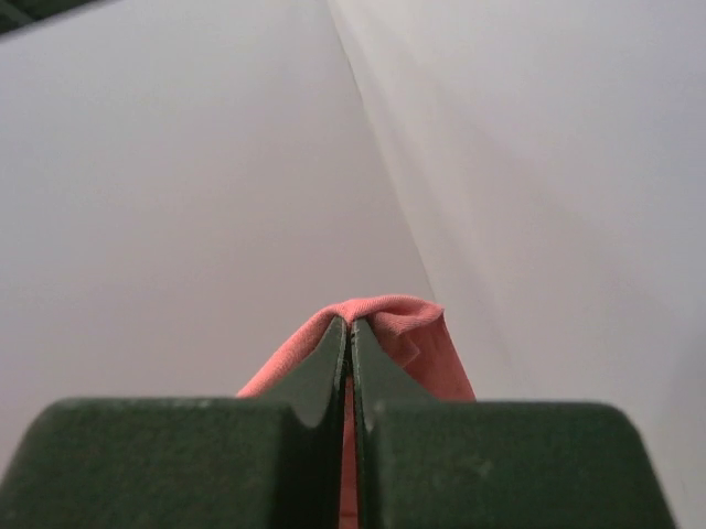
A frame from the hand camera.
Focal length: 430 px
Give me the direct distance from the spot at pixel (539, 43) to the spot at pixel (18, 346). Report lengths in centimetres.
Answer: 81.3 centimeters
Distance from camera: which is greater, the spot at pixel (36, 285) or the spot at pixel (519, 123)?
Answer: the spot at pixel (36, 285)
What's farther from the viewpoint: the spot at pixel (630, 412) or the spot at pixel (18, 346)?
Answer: the spot at pixel (18, 346)
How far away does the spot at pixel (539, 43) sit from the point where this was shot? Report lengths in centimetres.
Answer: 32.3 centimeters
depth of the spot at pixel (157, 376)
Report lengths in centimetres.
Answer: 73.4 centimeters
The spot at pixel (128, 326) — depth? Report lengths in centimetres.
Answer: 70.5 centimeters
